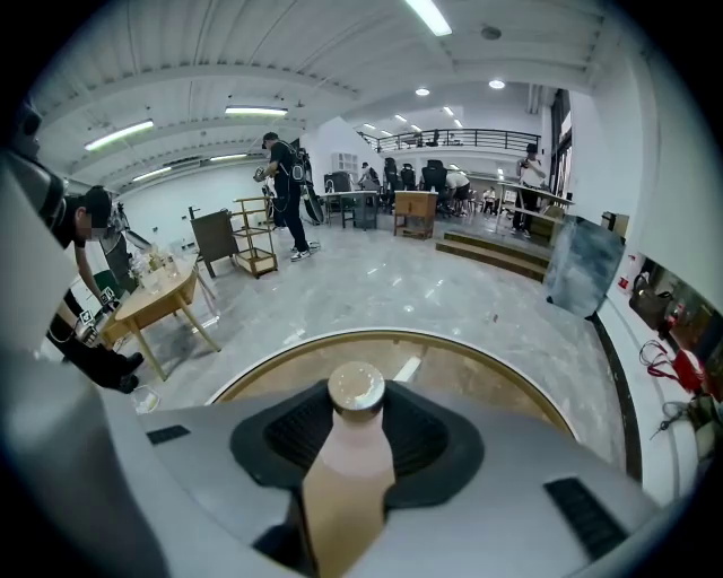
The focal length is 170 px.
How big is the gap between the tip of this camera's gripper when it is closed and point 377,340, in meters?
0.23

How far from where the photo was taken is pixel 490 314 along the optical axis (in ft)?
3.36

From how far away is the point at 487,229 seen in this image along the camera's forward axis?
2.35 meters

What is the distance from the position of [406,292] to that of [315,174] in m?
4.40

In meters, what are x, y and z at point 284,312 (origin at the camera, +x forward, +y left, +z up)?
(1.134, 0.543, -0.118)

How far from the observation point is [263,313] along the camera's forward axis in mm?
1130

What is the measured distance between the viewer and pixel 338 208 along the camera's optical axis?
159.66 inches

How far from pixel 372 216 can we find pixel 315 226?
4.876ft

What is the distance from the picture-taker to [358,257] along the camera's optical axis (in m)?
1.98

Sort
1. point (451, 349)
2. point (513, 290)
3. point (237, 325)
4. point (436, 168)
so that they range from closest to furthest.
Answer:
point (451, 349)
point (237, 325)
point (513, 290)
point (436, 168)

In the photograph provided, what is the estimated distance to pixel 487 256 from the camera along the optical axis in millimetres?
1774

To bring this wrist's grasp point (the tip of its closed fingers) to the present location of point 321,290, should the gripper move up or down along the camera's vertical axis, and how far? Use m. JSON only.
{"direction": "up", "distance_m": 0.090}

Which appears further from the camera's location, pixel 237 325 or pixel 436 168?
pixel 436 168

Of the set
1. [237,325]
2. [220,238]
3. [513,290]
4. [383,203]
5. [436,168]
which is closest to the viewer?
[237,325]

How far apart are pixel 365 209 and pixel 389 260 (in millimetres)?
1937

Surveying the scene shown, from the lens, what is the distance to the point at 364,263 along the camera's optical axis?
1.82m

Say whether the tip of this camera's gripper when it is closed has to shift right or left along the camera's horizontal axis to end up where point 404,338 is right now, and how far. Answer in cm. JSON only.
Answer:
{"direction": "right", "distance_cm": 9.1}

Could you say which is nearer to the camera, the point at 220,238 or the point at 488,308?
the point at 488,308

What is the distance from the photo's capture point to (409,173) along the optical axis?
322.8 centimetres

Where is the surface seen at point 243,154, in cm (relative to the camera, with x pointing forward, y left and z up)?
(362.8, 354.3, 424.5)

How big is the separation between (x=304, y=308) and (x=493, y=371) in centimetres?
111.3

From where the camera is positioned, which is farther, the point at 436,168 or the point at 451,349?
the point at 436,168

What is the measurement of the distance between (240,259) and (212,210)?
4.27 m

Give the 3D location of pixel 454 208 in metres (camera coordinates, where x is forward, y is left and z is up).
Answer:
(3.705, -2.334, 2.188)

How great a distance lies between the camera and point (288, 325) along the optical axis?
3.326ft

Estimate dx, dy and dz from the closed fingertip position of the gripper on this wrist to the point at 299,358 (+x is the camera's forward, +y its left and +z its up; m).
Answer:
(0.194, 0.109, -0.066)

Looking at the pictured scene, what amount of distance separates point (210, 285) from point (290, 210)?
4.133 feet
